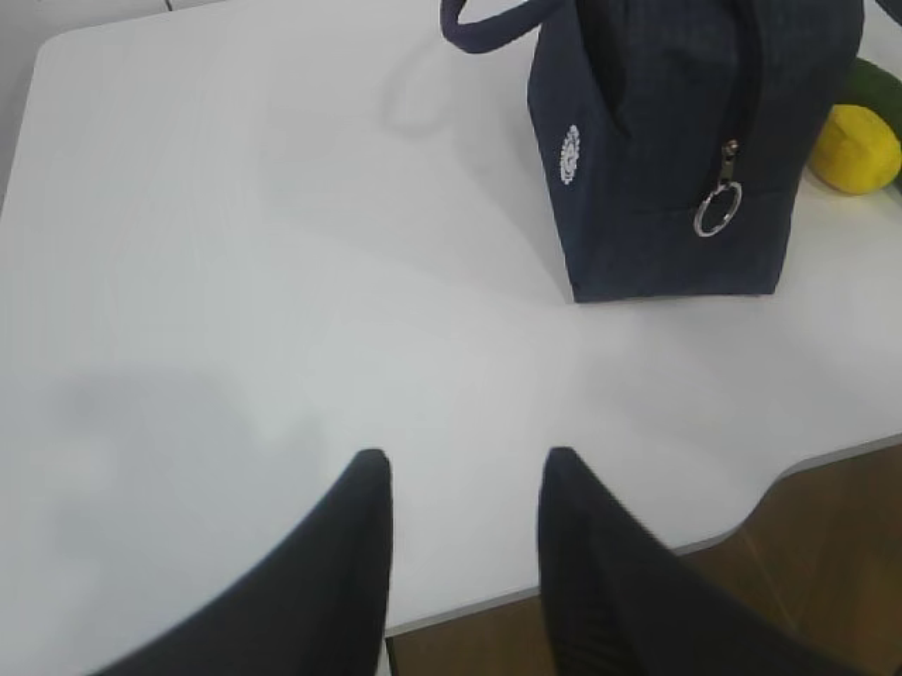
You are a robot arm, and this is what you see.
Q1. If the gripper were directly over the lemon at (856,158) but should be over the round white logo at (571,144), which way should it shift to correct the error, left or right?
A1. left

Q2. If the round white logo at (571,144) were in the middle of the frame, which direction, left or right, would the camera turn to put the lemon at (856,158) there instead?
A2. right

